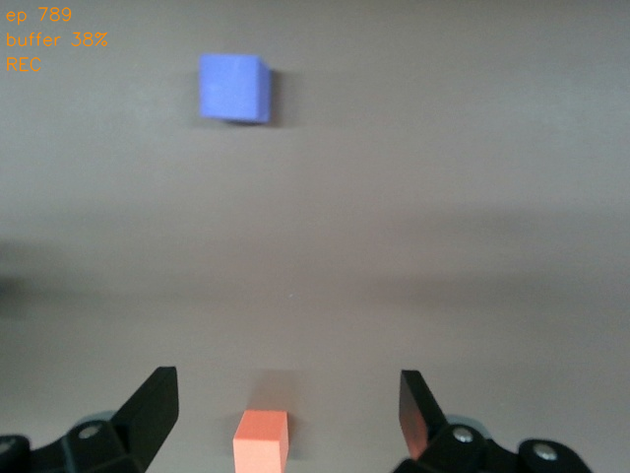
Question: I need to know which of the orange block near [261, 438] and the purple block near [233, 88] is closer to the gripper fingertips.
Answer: purple block

